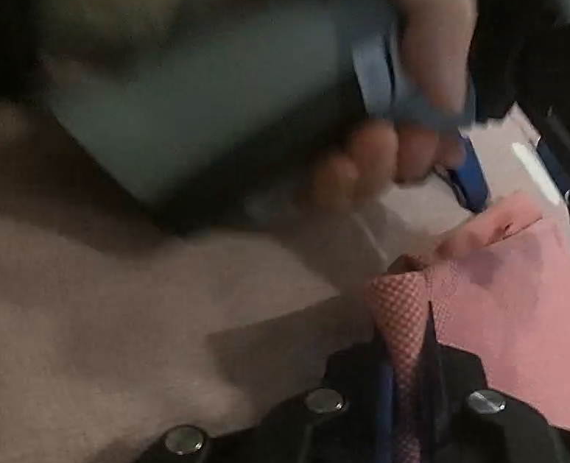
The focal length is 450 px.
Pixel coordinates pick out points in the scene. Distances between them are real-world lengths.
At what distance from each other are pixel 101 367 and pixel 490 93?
133 mm

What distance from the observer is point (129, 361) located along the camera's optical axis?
3.77 inches

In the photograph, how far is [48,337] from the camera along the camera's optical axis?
8.6cm

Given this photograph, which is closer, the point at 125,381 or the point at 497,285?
the point at 125,381

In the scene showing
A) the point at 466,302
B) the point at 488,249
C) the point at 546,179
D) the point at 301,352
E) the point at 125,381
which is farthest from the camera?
the point at 546,179

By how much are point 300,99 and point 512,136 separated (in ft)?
1.031

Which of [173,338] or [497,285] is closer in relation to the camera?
[173,338]

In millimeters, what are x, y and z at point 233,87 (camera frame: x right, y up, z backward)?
(-11, 28, -87)

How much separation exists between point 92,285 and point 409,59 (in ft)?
0.309

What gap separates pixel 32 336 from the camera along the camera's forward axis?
0.084m

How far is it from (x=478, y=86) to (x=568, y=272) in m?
0.172

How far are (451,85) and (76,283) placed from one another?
10.6 centimetres

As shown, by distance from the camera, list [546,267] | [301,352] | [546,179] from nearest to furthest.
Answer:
[301,352] → [546,267] → [546,179]

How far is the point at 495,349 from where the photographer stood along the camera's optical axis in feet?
0.489

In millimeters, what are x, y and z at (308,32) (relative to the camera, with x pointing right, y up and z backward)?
(3, 42, -89)

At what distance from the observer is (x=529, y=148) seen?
14.11 inches

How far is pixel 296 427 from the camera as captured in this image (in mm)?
81

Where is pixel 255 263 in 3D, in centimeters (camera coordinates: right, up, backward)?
(-0.9, -0.9, -13.1)

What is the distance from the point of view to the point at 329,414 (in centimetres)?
8.4

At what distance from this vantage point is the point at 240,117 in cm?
9.1

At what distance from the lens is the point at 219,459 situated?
76mm

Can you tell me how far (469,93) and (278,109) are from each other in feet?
0.219

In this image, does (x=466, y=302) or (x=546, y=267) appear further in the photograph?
(x=546, y=267)
